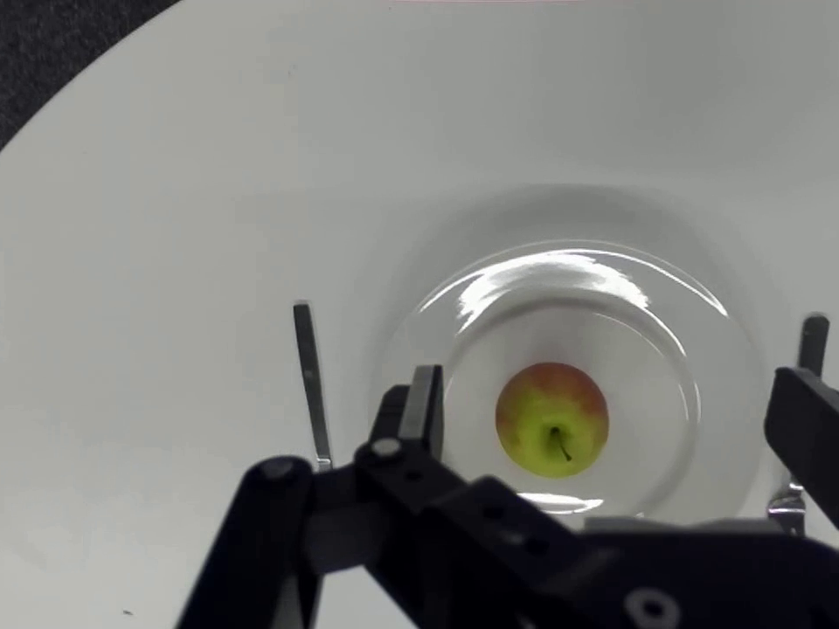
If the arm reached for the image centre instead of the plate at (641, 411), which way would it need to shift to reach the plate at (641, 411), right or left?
right
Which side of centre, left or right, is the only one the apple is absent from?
left
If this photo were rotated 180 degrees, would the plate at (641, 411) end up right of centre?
no
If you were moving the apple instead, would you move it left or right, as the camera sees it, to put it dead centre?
left
